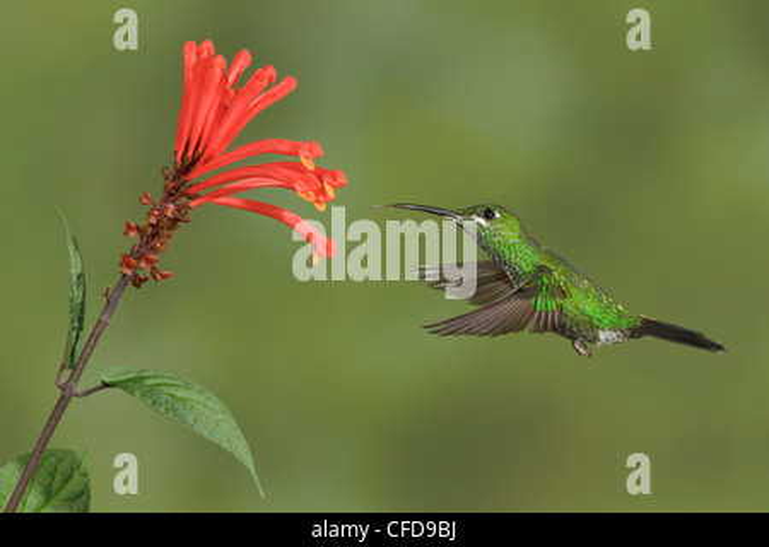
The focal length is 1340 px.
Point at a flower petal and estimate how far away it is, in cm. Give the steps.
Pixel: (257, 151)
Edges: (187, 176), (316, 142)
Size in pixels = sqrt((316 - 187)**2 + (176 - 142)**2) = 133 px
Real size ~ 4.2 cm
Depth = focal length * real size / size in pixels = 1340 * 4.2 / 133 = 42.3 cm
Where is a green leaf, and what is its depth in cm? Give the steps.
Pixel: (185, 407)
Edges: (115, 366), (264, 494)
Size in pixels = sqrt((264 - 115)**2 + (494 - 366)**2) = 196 px
Real size ~ 5.6 cm
Depth = focal length * real size / size in pixels = 1340 * 5.6 / 196 = 38.3 cm
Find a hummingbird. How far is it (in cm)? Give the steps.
Pixel: (537, 289)
Edges: (397, 207), (722, 351)
Size in pixels = sqrt((722 - 397)**2 + (351 - 207)**2) = 355 px
Real size ~ 14.1 cm
Depth = focal length * real size / size in pixels = 1340 * 14.1 / 355 = 53.2 cm
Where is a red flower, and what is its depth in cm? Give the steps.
Pixel: (211, 154)
Edges: (139, 286), (274, 69)
Size in pixels = sqrt((274 - 139)**2 + (286 - 69)**2) = 256 px
Real size ~ 8.1 cm
Depth = focal length * real size / size in pixels = 1340 * 8.1 / 256 = 42.4 cm
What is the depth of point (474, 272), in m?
0.57
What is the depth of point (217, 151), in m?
0.42
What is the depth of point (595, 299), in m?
0.56
